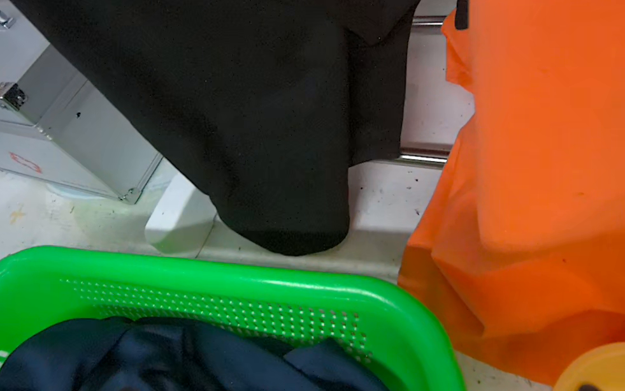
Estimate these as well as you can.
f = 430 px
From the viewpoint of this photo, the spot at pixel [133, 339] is 305 mm away.
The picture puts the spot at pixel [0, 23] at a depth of 414 mm.
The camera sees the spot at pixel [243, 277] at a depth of 279 mm.
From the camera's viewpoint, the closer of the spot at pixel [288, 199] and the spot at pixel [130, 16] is the spot at pixel [130, 16].
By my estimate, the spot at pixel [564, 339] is 261 mm from the camera.
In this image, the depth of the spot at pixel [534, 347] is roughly 270 mm.
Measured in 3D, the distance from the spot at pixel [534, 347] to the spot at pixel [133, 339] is 262 mm.
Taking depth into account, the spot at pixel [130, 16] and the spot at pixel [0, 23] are 295 mm apart.
